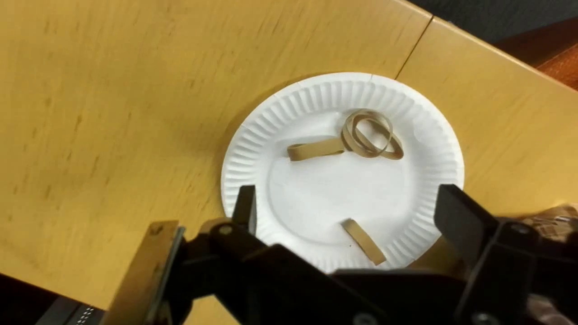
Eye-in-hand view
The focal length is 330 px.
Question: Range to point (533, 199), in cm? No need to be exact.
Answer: 32

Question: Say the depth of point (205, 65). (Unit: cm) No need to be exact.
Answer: 28

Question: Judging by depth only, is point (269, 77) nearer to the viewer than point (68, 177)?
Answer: yes

